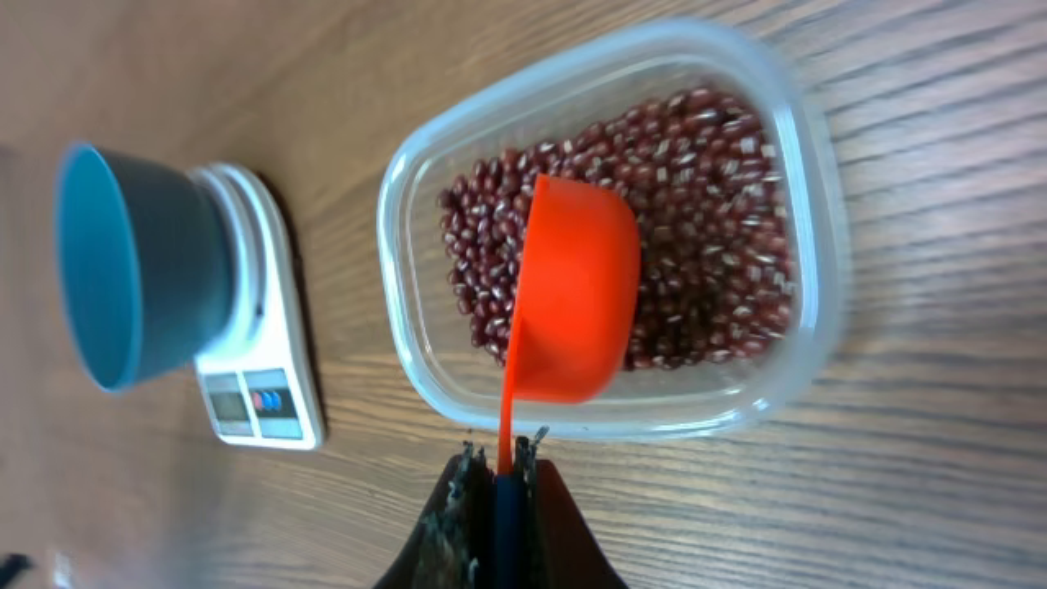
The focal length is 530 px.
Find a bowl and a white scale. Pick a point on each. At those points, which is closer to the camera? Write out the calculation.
Bowl: pixel (707, 398), depth ~ 14.8 cm
White scale: pixel (252, 365), depth ~ 39.8 cm
Depths: 14.8 < 39.8
Closer: bowl
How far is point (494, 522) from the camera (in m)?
0.07
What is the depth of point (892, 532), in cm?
18.1
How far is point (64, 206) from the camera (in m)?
0.39
